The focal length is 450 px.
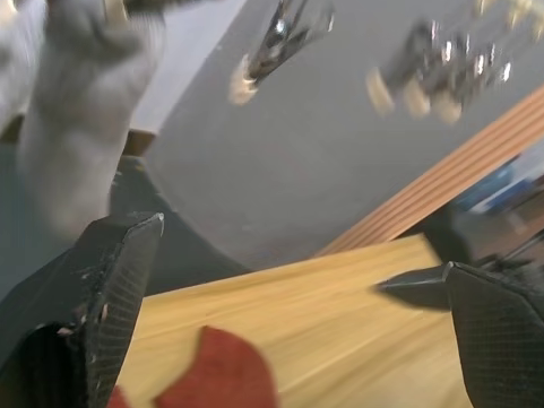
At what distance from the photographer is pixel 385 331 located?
14.93 inches

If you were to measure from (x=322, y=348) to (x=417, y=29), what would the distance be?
70.4 centimetres

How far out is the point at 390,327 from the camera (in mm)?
386

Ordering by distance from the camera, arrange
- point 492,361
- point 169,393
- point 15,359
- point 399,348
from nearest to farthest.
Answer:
point 15,359 → point 492,361 → point 169,393 → point 399,348

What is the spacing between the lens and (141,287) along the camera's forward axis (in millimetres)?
89

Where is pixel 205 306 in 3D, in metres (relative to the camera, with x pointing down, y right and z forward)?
(0.076, -0.049, 0.324)

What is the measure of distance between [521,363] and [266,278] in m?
0.302

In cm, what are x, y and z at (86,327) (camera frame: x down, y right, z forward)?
(1.7, -2.6, 6.1)

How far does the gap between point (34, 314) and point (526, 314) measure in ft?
0.263

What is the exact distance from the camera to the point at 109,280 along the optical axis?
6.9 cm

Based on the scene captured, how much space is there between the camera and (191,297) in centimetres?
32.6

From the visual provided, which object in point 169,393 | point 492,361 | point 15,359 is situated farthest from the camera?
point 169,393

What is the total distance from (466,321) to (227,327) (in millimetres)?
245

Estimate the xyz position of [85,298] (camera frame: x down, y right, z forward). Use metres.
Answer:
(0.014, -0.027, 0.064)

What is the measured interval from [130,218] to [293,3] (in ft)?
3.287

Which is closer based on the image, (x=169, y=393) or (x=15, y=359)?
(x=15, y=359)

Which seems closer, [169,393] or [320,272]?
[169,393]

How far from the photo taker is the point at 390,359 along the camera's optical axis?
0.358 metres

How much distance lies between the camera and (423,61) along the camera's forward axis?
883 millimetres

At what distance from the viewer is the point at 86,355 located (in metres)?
0.062

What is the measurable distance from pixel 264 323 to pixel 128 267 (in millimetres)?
269

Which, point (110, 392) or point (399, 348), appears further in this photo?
point (399, 348)

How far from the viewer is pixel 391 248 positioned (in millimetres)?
483
